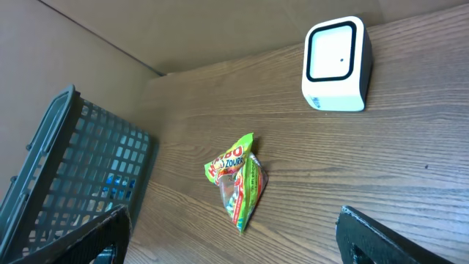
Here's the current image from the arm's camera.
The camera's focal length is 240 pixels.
From the end effector fingertips to the white scanner located at [338, 61] it is 324 mm.
Distance from the fingertips to the green-and-yellow snack bag located at [235, 172]: 343 mm.
